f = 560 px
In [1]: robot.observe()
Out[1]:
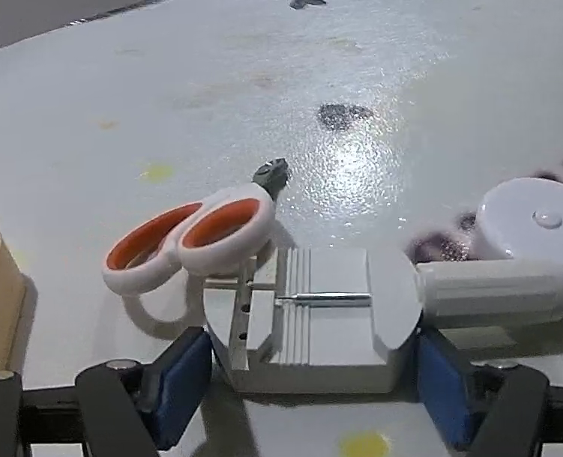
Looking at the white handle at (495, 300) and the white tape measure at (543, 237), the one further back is the white tape measure.
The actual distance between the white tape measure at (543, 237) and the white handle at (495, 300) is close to 4.8cm.
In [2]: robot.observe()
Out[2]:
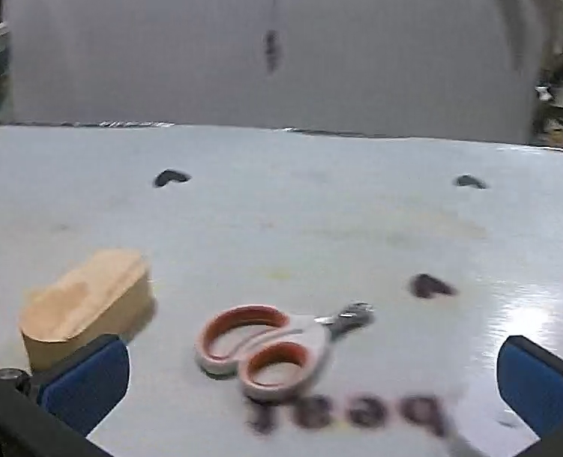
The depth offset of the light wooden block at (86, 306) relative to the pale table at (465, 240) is -12.2cm.
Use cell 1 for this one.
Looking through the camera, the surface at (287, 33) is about 35.8cm away.
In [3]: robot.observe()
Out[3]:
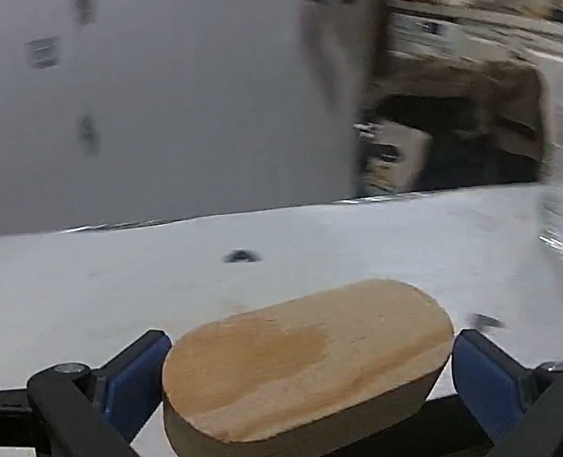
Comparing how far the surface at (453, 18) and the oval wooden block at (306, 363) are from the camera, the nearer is the oval wooden block at (306, 363).
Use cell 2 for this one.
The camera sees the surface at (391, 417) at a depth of 24.8cm.
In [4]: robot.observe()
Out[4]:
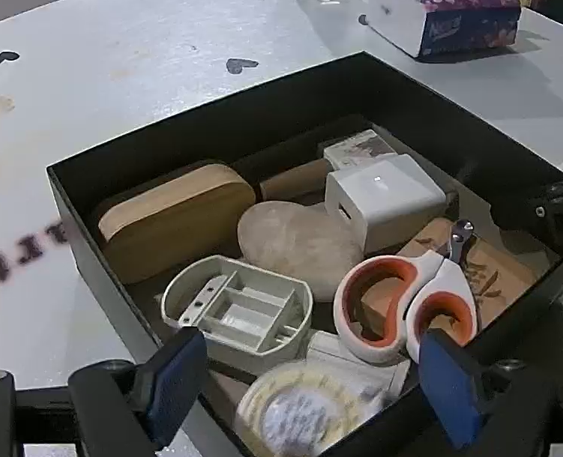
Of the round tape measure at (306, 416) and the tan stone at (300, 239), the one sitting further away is the tan stone.
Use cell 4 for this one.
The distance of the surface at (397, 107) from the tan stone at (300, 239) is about 11.1cm.
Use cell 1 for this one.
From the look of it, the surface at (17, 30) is 86.8cm from the camera.
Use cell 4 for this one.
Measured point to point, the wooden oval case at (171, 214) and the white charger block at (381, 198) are 10.5cm apart.
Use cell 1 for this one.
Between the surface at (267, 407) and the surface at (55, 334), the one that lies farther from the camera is the surface at (55, 334).
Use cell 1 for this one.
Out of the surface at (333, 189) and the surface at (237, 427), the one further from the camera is the surface at (333, 189).
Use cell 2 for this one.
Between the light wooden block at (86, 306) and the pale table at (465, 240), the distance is 26.1cm.
